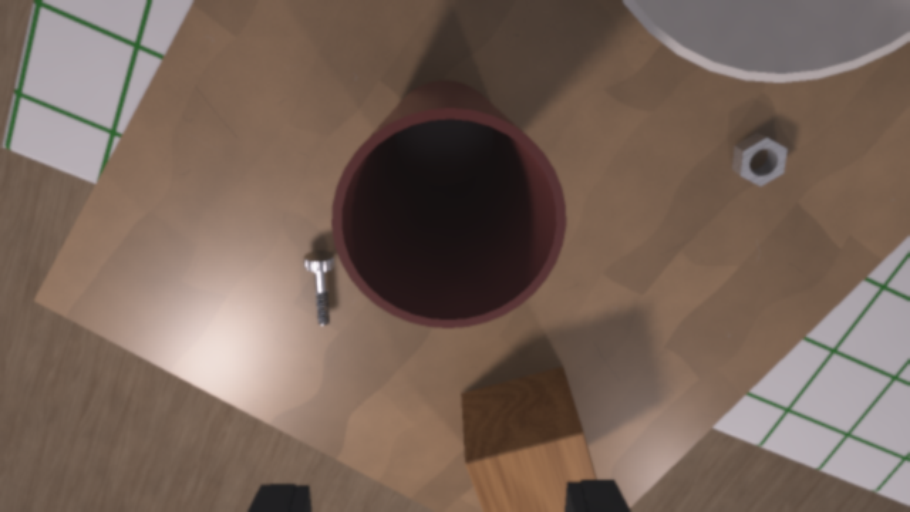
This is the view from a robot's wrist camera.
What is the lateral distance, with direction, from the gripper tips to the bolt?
left: 5.5 centimetres
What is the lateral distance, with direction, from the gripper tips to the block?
right: 3.9 centimetres
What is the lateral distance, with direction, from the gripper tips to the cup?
right: 0.5 centimetres
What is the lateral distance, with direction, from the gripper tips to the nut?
right: 14.9 centimetres
